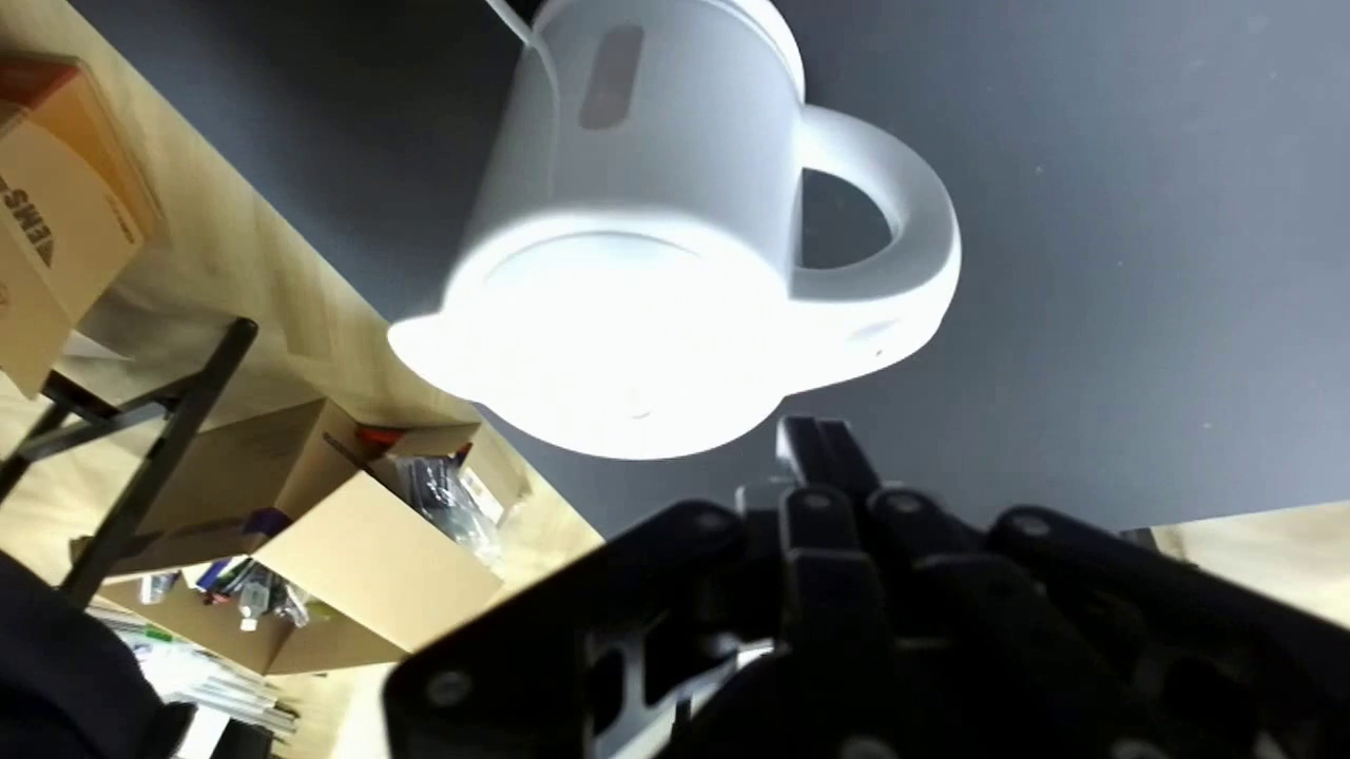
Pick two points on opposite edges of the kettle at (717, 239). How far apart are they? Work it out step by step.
Real size ≈ 16.2 cm
Edges: (487, 171), (947, 308)
Apparent size = sqrt((947 - 487)^2 + (308 - 171)^2) = 480 px
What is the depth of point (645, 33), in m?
0.283
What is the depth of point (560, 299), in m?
0.241
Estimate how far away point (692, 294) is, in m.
0.236
